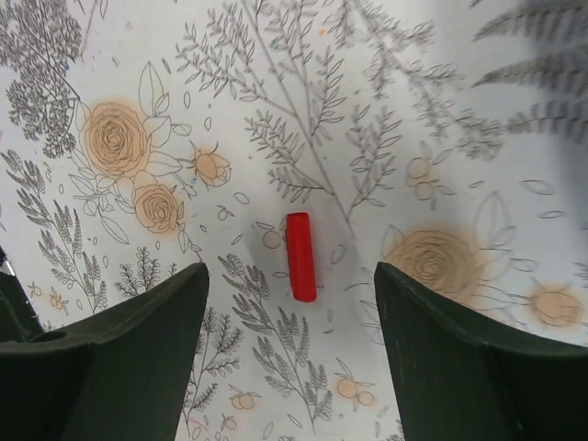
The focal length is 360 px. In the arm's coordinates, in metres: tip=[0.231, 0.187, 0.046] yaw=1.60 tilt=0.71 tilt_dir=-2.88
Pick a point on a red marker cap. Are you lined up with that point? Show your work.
Red marker cap: at (299, 243)
Going straight down, the gripper lands at: (301, 256)
Error right in the picture ≈ -0.001 m
Error up in the picture ≈ 0.006 m
Picture right, in the arm's axes = (cos(yaw), sin(yaw)) = (cos(1.60), sin(1.60)) = (-0.029, 1.000)
Picture up, in the arm's axes = (-sin(yaw), cos(yaw)) = (-1.000, -0.029)
Move = error right × picture right + error up × picture up = -0.001 × (-0.029, 1.000) + 0.006 × (-1.000, -0.029) = (-0.006, -0.001) m
Goal = tip + move = (0.231, 0.187) + (-0.006, -0.001) = (0.225, 0.186) m
Length of the move = √((-0.006)² + (-0.001)²) = 0.006 m
Lined up (within 0.02 m)? 0.006 < 0.02, so yes
